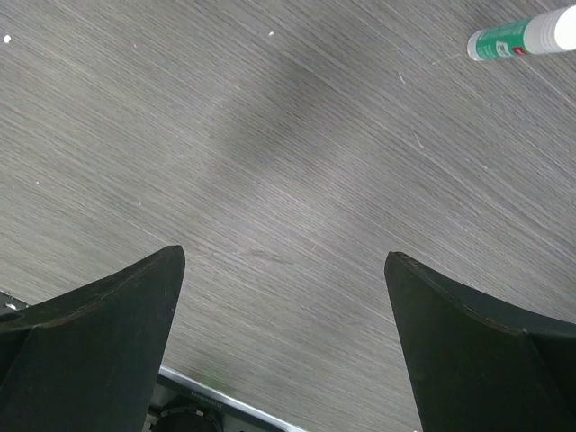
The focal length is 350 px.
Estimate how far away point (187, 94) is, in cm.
24.5
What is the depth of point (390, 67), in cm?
24.5
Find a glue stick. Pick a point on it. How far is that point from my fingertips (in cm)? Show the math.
Where the fingertips would meet: at (282, 258), depth ≈ 14.9 cm
Glue stick: at (522, 35), depth ≈ 18.6 cm
Forward = object depth − fingertip depth = 18.6 − 14.9 = 3.7 cm
Right of the fingertips ≈ 12.7 cm
Down from the fingertips ≈ -11.4 cm
Distance = √(forward² + right² + down²) = √(3.7² + 12.7² + (-11.4)²) = 17.5 cm
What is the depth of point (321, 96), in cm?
25.0
